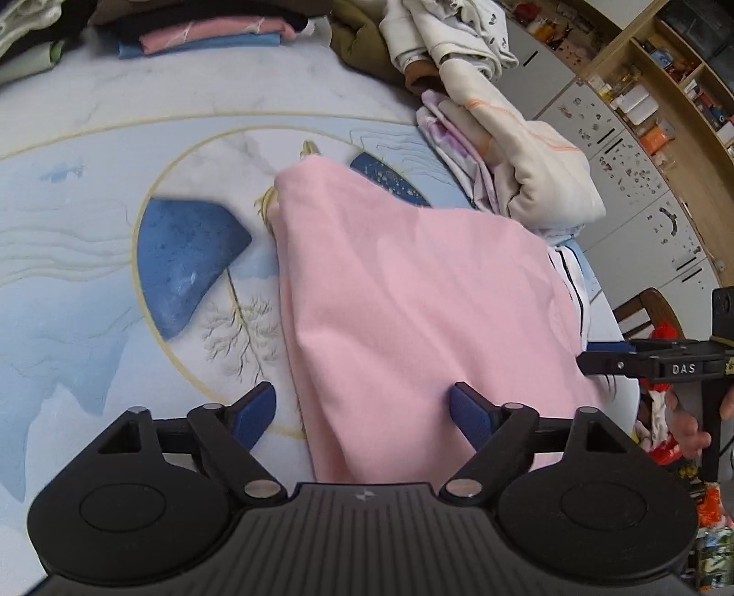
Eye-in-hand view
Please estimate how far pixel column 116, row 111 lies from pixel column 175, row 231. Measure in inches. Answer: 5.6 inches
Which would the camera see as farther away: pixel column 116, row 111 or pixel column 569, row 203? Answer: Pixel column 569, row 203
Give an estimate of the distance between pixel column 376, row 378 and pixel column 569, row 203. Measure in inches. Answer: 12.2 inches
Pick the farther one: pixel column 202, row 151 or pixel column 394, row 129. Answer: Pixel column 394, row 129
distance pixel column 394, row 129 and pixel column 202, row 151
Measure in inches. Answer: 8.5 inches
